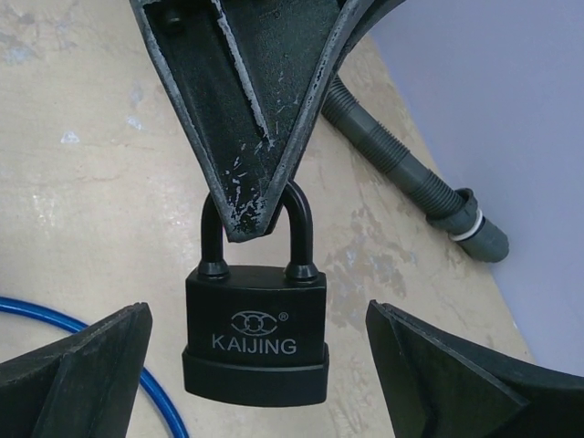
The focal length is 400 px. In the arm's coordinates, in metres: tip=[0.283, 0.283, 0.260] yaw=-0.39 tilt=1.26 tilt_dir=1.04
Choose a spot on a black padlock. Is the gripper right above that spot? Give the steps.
Black padlock: at (255, 356)
Where the gripper would land: (258, 321)
Error right in the picture ≈ 0.000 m
Error up in the picture ≈ -0.012 m
Picture right, in the arm's axes = (cos(yaw), sin(yaw)) = (cos(-0.39), sin(-0.39)) = (0.925, -0.380)
Picture up, in the arm's axes = (-sin(yaw), cos(yaw)) = (0.380, 0.925)
Move = error right · picture right + error up · picture up = 0.000 · (0.925, -0.380) + (-0.012) · (0.380, 0.925) = (-0.005, -0.011) m
New position = tip + move = (0.283, 0.283) + (-0.005, -0.011) = (0.278, 0.272) m
Distance to move = √((-0.005)² + (-0.011)²) = 0.012 m
Lined up (within 0.02 m)? 0.012 < 0.02, so yes
